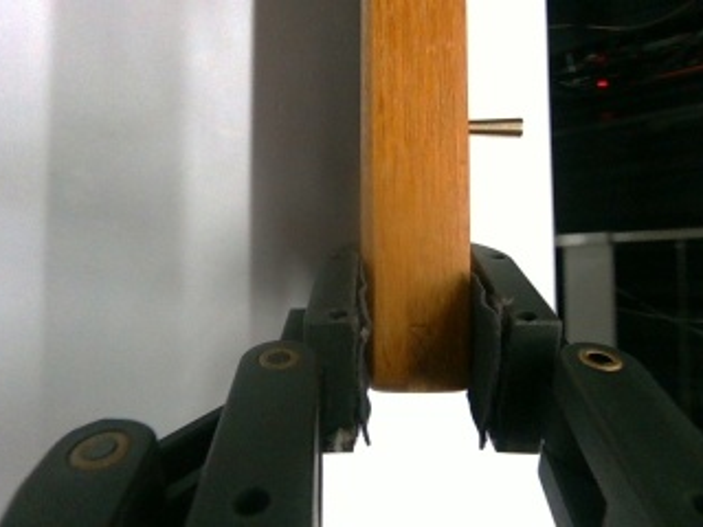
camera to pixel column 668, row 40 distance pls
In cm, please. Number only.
166.3

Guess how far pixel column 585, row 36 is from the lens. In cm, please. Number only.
134.6

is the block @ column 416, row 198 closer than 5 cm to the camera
no

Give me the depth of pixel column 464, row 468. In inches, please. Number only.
10.6

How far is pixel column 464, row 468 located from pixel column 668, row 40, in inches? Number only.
78.0

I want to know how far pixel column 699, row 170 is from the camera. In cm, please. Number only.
155.1

